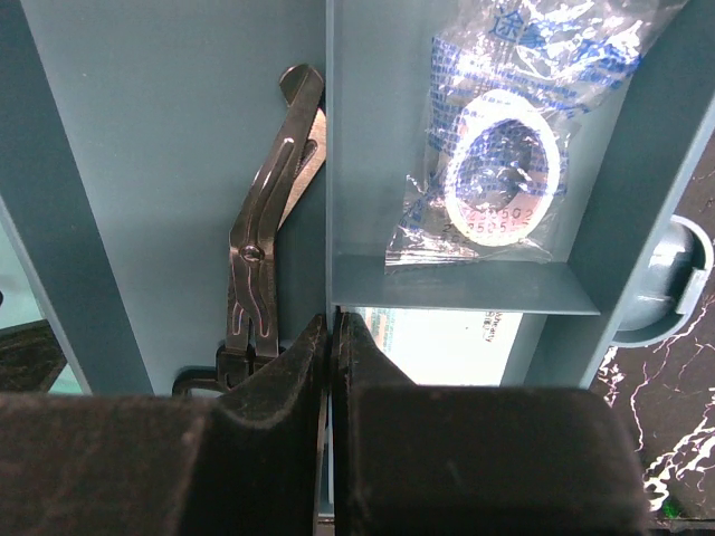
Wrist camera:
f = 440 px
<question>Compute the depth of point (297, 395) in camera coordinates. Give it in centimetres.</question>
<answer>Roughly 7.7 centimetres</answer>
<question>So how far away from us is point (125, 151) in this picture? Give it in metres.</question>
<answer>Roughly 0.125 metres</answer>
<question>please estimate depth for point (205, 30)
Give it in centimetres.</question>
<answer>Roughly 11.4 centimetres</answer>
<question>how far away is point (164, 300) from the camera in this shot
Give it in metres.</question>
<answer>Roughly 0.150 metres</answer>
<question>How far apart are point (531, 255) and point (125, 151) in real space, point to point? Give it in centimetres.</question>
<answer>Roughly 13.0 centimetres</answer>
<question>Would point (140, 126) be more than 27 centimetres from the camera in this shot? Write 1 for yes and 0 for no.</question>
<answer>0</answer>
